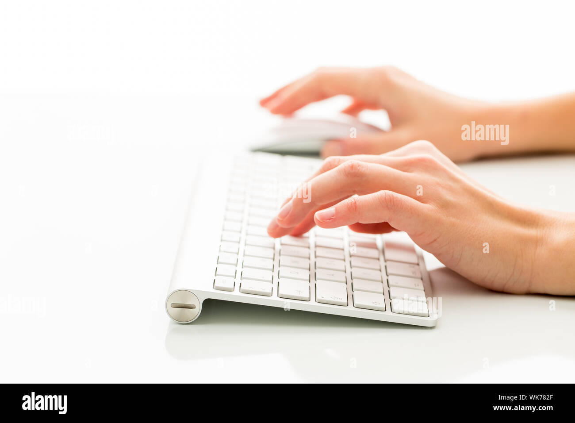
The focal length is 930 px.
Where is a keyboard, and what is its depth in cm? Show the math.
Pixel: (292, 258)
Edges: (189, 219), (430, 295)
Size in the image = √((430 - 189)² + (295 - 219)²) = 253 px
Physical size ≈ 14.2 cm
Depth = focal length · physical size / size in the image = 930 · 14.2 / 253 = 52.2 cm
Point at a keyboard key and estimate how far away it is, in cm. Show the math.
Pixel: (410, 308)
Edges: (391, 305), (428, 311)
Size in the image = √((428 - 391)² + (311 - 305)²) = 37 px
Physical size ≈ 2.0 cm
Depth = focal length · physical size / size in the image = 930 · 2.0 / 37 = 50.3 cm
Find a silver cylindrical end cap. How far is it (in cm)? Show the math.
Pixel: (183, 305)
Edges: (167, 298), (198, 313)
Size in the image = √((198 - 167)² + (313 - 298)²) = 34 px
Physical size ≈ 1.8 cm
Depth = focal length · physical size / size in the image = 930 · 1.8 / 34 = 49.2 cm
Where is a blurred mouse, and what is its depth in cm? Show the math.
Pixel: (310, 135)
Edges: (252, 148), (379, 128)
Size in the image = √((379 - 252)² + (148 - 128)²) = 129 px
Physical size ≈ 9.8 cm
Depth = focal length · physical size / size in the image = 930 · 9.8 / 129 = 70.7 cm
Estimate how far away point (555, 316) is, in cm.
50.4
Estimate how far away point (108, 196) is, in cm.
60.4
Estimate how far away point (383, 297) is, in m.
0.499
